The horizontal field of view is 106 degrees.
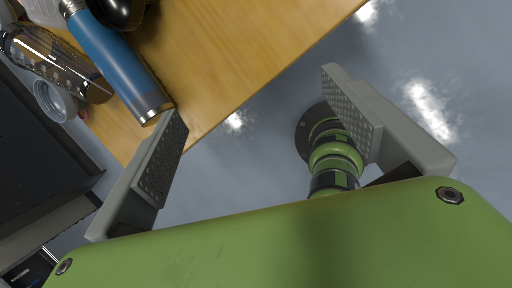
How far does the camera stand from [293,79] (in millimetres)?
1006

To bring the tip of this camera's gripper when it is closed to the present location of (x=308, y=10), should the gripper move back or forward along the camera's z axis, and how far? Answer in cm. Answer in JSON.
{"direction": "forward", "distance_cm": 10.6}

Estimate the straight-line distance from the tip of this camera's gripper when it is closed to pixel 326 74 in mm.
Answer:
55

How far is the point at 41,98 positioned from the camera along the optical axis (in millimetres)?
454

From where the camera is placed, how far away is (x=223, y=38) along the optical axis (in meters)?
0.30

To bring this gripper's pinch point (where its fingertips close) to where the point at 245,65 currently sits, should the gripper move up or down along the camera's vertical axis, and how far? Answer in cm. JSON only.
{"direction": "up", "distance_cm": 9.2}

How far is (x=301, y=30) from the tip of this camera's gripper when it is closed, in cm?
18.1

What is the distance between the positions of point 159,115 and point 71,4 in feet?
0.68

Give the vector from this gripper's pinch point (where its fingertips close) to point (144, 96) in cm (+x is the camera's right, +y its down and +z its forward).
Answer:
(-18.2, -4.9, 18.7)

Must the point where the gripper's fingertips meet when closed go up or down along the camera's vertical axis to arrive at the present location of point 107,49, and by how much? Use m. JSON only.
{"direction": "up", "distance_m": 0.121}

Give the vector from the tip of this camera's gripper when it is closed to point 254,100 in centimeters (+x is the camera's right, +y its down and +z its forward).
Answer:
(-0.3, -21.9, 98.4)

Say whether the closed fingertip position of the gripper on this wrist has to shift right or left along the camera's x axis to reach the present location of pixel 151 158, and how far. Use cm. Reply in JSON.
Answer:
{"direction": "left", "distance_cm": 5.1}

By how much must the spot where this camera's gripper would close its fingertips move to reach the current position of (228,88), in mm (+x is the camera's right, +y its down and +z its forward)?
(-41, -63, 189)

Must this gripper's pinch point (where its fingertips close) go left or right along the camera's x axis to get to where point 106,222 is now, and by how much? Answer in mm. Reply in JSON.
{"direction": "left", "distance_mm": 53}

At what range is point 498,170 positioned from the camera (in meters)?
0.86

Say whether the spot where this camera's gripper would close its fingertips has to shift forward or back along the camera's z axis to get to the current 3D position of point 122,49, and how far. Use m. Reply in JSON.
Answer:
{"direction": "forward", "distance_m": 0.182}

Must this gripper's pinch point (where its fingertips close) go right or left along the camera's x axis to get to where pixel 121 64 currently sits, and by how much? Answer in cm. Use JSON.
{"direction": "left", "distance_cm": 21.4}

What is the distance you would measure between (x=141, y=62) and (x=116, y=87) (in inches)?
2.40

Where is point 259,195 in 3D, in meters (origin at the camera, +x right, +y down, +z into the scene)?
(0.025, 0.370, 1.406)

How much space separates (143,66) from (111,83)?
0.193ft
